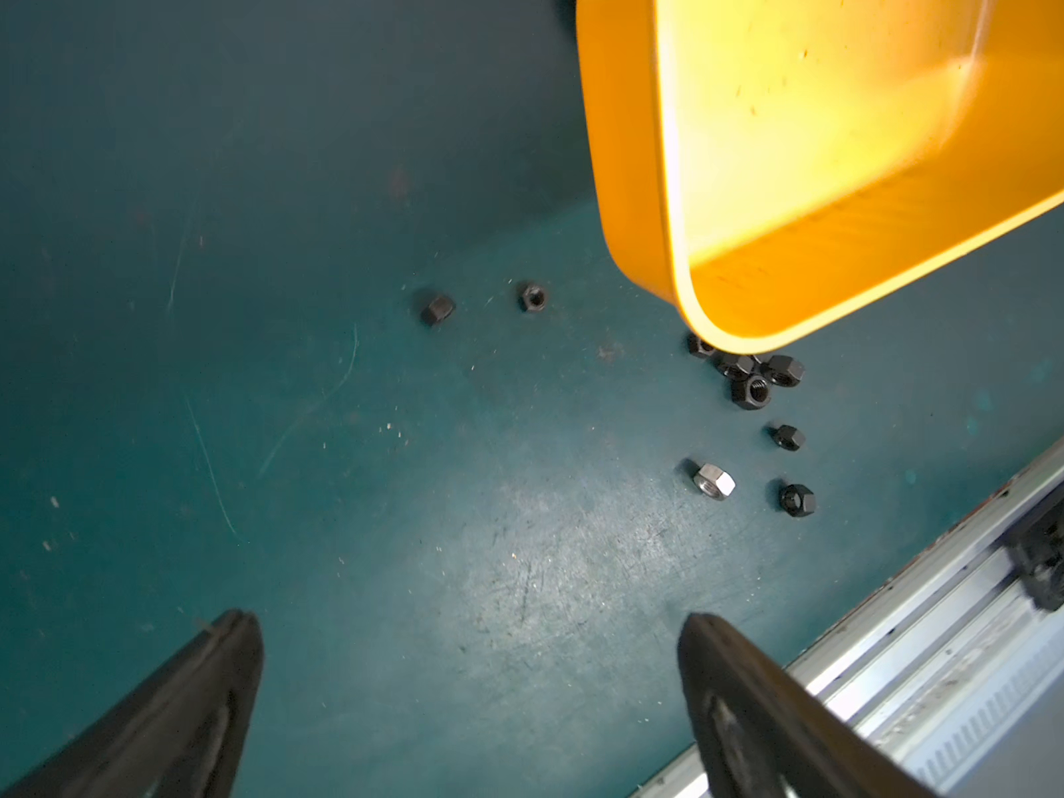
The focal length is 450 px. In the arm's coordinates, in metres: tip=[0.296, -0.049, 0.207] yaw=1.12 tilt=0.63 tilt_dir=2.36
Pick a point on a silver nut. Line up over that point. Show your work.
Silver nut: pixel (712, 481)
Where the gripper would land: (400, 511)
Offset right in the image ≈ 0.217 m
Offset up in the image ≈ 0.015 m
Image right, in the arm's axes = (cos(yaw), sin(yaw)) = (cos(1.12), sin(1.12)) = (0.436, 0.900)
Image up, in the arm's axes = (-sin(yaw), cos(yaw)) = (-0.900, 0.436)
Move = offset right * image right + offset up * image up = 0.217 * (0.436, 0.900) + 0.015 * (-0.900, 0.436) = (0.081, 0.202) m
Target = tip + move = (0.296, -0.049) + (0.081, 0.202) = (0.377, 0.153) m
Distance to move = sqrt(0.081^2 + 0.202^2) = 0.218 m
Lined up before moving (within 0.02 m)? 0.218 >= 0.02, so no
